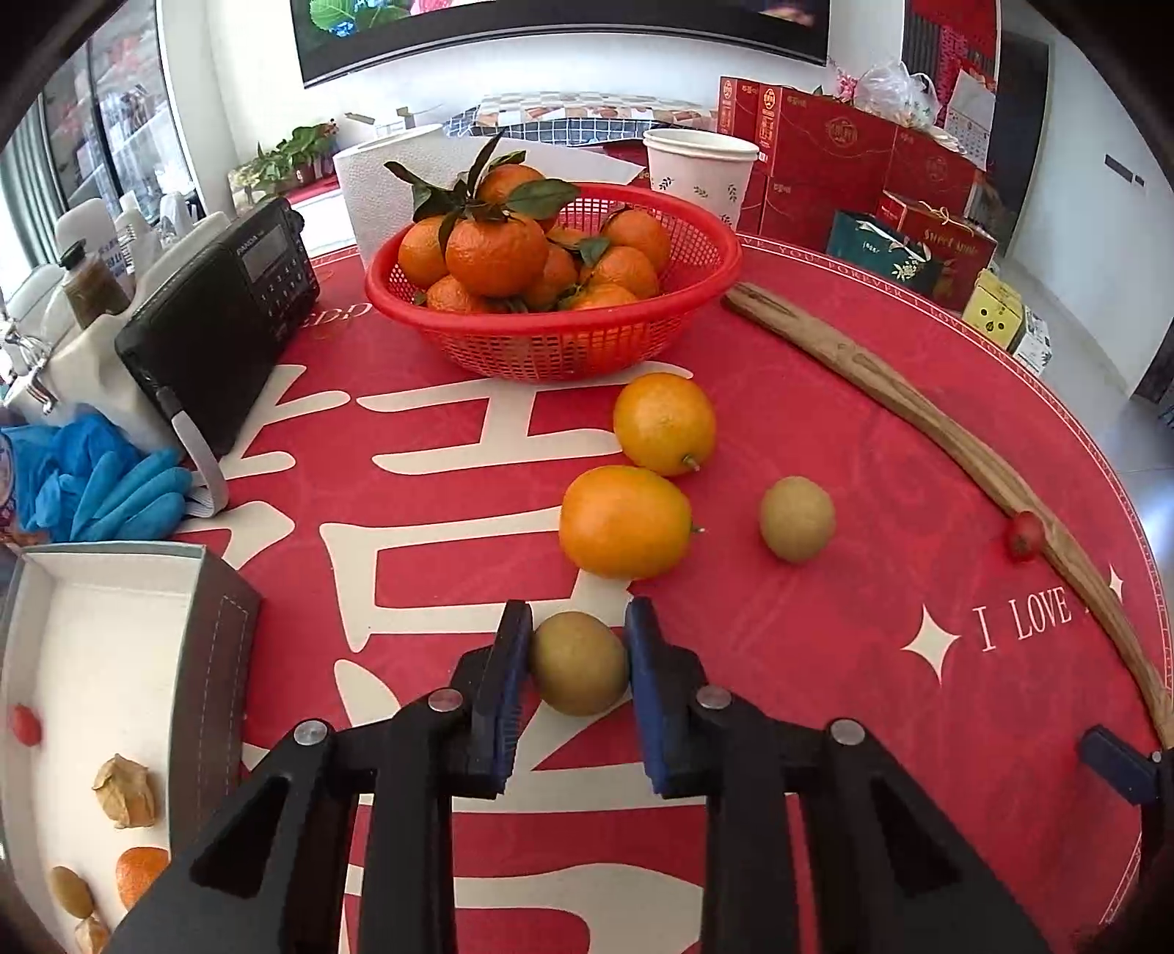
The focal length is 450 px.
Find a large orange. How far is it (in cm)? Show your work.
Position in the image: (625, 525)
Edges: (560, 515), (691, 530)
Apparent size = sqrt((691 - 560)^2 + (530 - 515)^2) = 132 px
Actual size ≈ 3.6 cm
Distance from the camera = focal length * actual size / apparent size = 450 * 3.6 / 132 = 12.3 cm
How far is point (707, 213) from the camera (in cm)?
18.6
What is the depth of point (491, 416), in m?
0.18
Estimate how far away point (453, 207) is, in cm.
16.5
